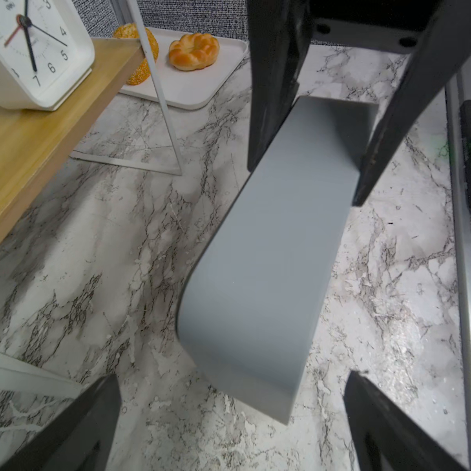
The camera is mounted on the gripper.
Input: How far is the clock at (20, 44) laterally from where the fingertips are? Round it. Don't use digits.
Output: Left: six inches.
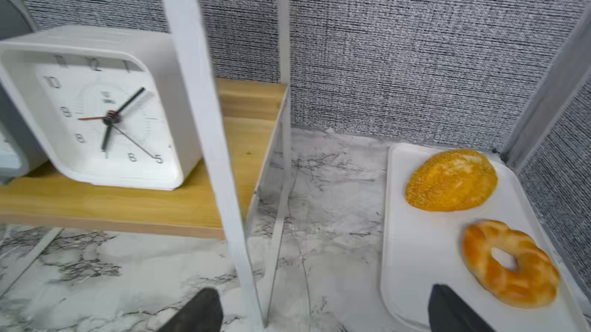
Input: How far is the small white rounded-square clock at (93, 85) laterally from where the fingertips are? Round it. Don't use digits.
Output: Left: five inches.
